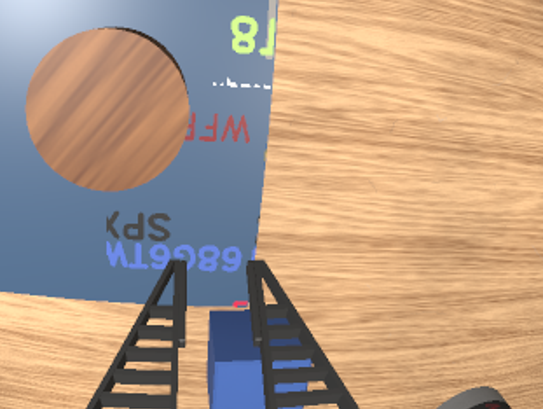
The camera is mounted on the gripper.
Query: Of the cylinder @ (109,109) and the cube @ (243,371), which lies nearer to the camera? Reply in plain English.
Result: The cylinder is nearer.
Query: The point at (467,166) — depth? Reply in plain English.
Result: About 9 inches from the camera.
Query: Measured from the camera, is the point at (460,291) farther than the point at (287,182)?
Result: yes
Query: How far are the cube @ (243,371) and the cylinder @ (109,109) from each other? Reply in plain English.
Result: Around 5 inches, point to point.
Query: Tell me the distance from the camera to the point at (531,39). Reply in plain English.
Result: The point at (531,39) sits about 9 inches away.
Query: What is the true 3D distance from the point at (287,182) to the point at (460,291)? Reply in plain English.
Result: Approximately 5 inches.
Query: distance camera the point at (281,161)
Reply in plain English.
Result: Close to 9 inches.
